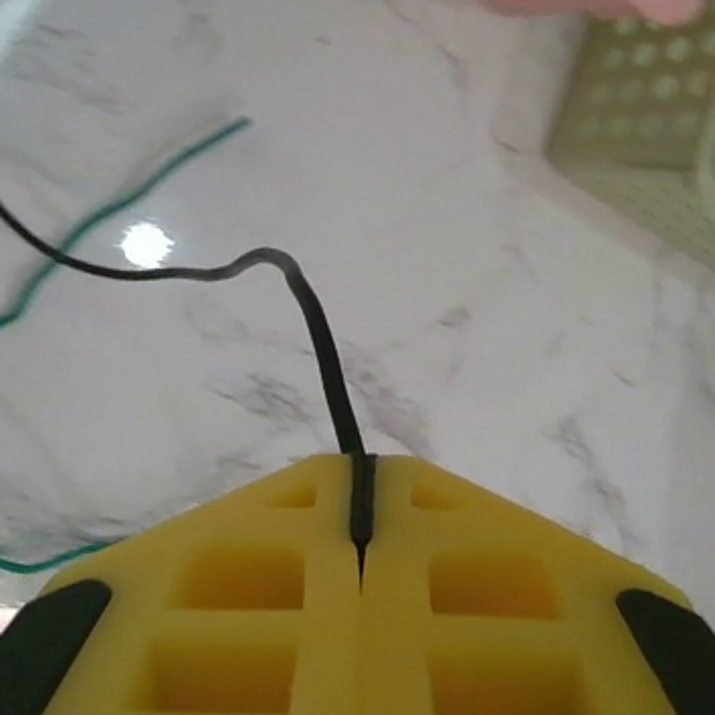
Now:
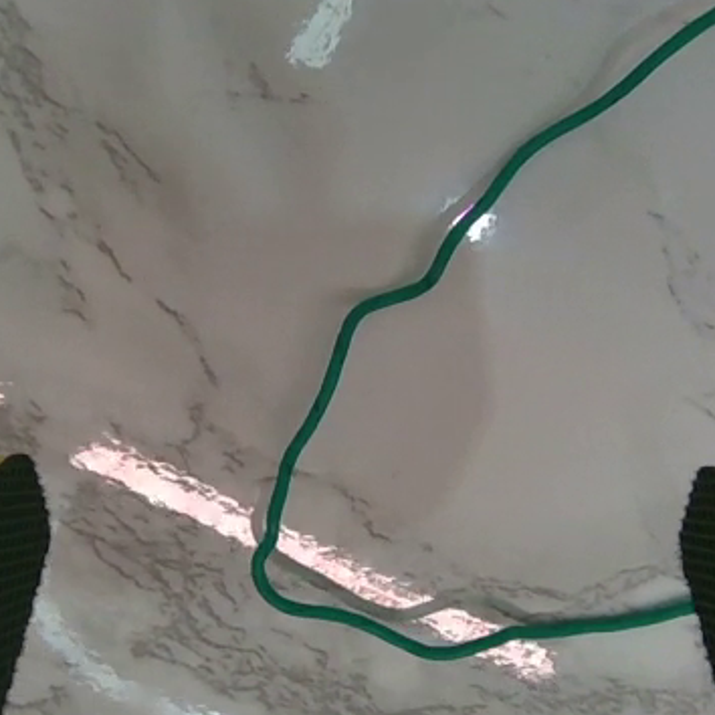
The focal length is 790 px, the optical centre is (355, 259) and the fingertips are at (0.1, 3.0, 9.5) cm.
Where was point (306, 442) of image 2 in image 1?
out of view
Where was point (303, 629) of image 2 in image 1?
out of view
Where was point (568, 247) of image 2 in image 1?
[117, 287]
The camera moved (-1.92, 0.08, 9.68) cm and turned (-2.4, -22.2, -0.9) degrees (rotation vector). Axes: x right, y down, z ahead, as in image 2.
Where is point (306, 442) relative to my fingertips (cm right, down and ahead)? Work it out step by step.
Same point in image 1: out of view, so can't triangulate
Depth ≈ 15.6 cm
Right of the camera = (x - centre x) * depth / focal length = (306 - 355) * 15.6 / 790 = -1.0 cm
Down from the camera = (y - centre y) * depth / focal length = (442 - 259) * 15.6 / 790 = 3.6 cm
From the fingertips = (right, down, depth) - fingertips = (-1.0, 3.6, 15.6) - (0.1, 3.0, 9.5) = (-1.1, 0.6, 6.1) cm
Between the fingers? no
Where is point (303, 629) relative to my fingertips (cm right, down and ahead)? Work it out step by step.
Same point in image 1: out of view, so can't triangulate
Depth ≈ 16.4 cm
Right of the camera = (x - centre x) * depth / focal length = (303 - 355) * 16.4 / 790 = -1.1 cm
Down from the camera = (y - centre y) * depth / focal length = (629 - 259) * 16.4 / 790 = 7.7 cm
From the fingertips = (right, down, depth) - fingertips = (-1.1, 7.7, 16.4) - (0.1, 3.0, 9.5) = (-1.2, 4.7, 6.9) cm
Between the fingers? no
